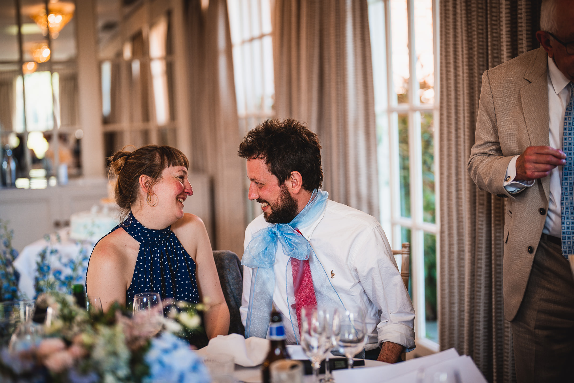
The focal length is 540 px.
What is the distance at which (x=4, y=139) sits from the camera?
544cm

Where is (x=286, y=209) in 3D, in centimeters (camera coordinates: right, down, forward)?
(0, 7, 199)

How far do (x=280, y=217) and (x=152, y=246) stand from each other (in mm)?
483

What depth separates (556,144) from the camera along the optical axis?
69.4 inches

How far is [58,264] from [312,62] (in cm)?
208

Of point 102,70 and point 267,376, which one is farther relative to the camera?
point 102,70

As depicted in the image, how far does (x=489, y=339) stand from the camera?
247 cm

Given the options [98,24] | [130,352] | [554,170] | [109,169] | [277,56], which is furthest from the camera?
[98,24]

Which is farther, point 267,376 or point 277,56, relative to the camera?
point 277,56

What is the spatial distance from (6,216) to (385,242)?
4.28m

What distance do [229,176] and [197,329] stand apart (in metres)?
3.25

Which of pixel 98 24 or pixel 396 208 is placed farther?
pixel 98 24

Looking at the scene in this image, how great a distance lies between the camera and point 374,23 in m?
3.31

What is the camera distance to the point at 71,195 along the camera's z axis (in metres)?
5.16

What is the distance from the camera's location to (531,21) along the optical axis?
2.11 m

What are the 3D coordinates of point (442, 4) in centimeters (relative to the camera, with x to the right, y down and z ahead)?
(73, -88, 256)

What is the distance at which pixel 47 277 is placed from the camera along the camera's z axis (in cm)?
259

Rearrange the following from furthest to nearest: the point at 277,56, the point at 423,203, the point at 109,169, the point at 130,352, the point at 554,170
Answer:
1. the point at 277,56
2. the point at 423,203
3. the point at 109,169
4. the point at 554,170
5. the point at 130,352

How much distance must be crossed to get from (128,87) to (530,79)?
15.3 ft

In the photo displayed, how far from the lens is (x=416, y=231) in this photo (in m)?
3.19

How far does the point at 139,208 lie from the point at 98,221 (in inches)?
64.5

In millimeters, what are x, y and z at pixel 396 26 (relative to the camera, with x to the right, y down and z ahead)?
(641, -967, 3181)

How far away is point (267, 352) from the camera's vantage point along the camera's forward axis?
4.48ft
